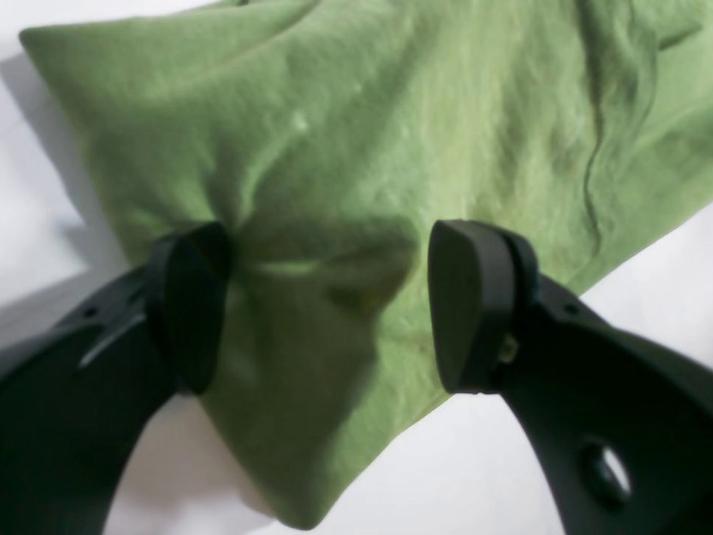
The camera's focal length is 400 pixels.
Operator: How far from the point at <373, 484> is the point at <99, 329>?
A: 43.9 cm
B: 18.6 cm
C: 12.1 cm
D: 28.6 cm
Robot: C
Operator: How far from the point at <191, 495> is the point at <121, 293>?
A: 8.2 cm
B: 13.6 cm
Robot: A
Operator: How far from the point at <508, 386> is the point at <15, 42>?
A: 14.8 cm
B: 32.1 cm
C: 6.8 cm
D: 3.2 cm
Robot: A
